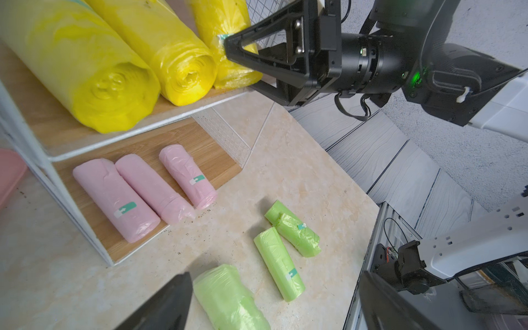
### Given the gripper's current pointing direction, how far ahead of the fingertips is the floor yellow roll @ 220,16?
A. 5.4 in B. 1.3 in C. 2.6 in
A

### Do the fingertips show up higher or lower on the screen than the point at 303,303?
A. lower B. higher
B

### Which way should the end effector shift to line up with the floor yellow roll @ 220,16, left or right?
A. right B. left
B

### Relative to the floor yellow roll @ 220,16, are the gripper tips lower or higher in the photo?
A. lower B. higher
A

